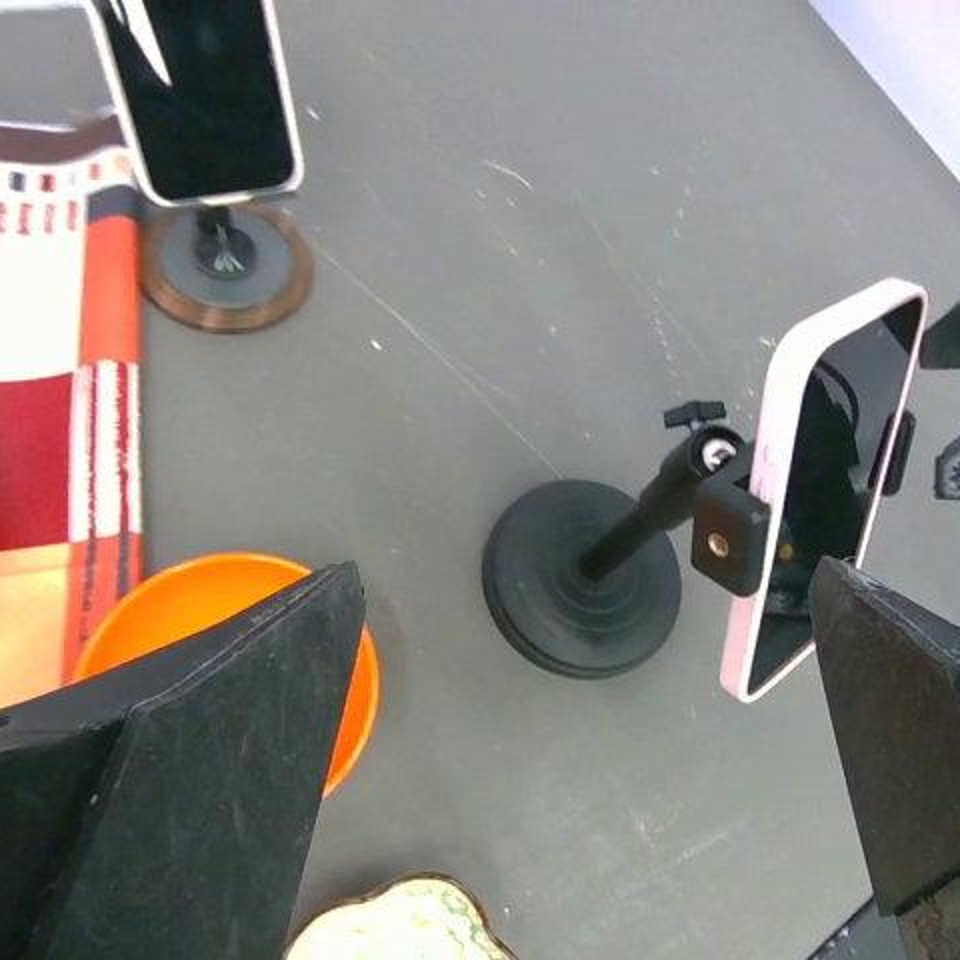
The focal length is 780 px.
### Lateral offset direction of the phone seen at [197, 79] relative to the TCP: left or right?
left

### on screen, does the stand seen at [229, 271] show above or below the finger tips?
above

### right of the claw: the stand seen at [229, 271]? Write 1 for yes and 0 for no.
0

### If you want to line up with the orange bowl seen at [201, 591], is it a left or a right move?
left

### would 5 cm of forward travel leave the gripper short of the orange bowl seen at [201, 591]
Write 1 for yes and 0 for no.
1

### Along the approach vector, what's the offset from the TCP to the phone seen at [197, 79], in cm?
28.6 cm

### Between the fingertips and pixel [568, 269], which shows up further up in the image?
pixel [568, 269]

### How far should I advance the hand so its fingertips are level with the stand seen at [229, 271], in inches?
11.4 in

